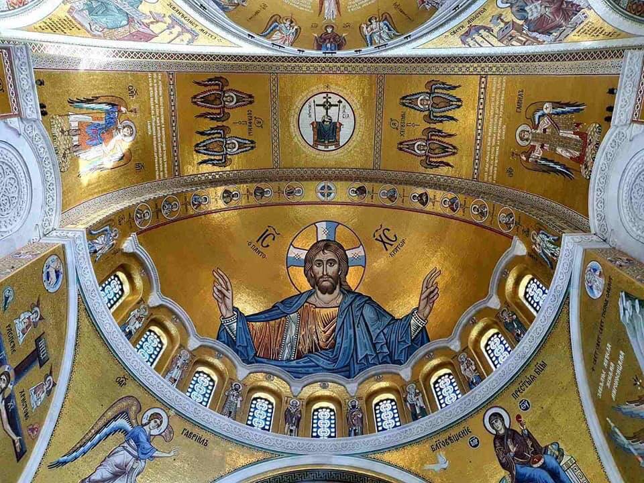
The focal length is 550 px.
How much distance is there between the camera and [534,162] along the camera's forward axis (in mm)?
13227

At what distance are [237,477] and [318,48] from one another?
1108 centimetres

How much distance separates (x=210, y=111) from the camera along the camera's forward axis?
14281mm

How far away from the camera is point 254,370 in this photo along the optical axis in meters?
15.5

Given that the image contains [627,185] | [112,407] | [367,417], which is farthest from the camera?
[367,417]

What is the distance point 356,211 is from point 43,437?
9507 mm

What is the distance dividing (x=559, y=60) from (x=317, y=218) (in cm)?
746

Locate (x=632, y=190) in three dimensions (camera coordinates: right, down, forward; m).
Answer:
(6.00, -0.98, 10.52)

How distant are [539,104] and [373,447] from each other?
9457 mm

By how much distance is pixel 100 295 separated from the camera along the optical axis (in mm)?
12562

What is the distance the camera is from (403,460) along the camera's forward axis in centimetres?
1402

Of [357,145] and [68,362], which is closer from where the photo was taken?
[68,362]

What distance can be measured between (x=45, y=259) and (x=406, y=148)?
9.36 metres

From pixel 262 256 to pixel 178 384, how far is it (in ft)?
13.8

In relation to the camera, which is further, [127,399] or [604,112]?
[127,399]

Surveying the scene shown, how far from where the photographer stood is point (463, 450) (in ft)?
44.7

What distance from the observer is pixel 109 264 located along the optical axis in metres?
13.2

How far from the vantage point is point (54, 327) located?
11.1 m

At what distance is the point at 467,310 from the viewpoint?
14961 mm

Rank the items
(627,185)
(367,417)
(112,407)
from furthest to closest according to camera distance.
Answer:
(367,417)
(112,407)
(627,185)

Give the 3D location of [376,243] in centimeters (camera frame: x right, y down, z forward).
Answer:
(157, 5, 1589)

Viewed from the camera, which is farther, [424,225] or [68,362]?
[424,225]

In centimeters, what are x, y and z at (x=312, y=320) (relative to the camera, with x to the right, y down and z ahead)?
(-29, 234, 1616)
